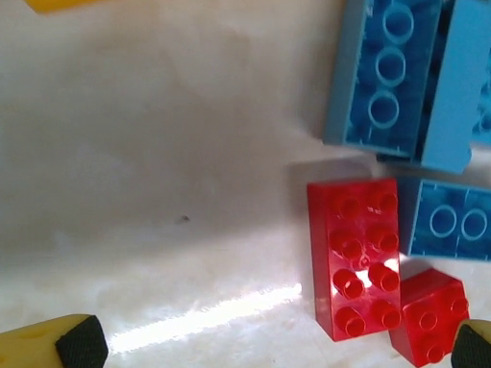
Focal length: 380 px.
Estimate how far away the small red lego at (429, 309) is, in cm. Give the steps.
Physical size ≈ 4.2 cm
Endpoints: (406, 358), (447, 275)
Size in the image = √((447 - 406)² + (358 - 275)²) = 93 px
Depth = focal length × physical size / size in the image = 380 × 4.2 / 93 = 17.2 cm
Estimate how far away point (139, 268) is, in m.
0.15
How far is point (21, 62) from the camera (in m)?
0.13
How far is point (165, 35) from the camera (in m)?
0.14
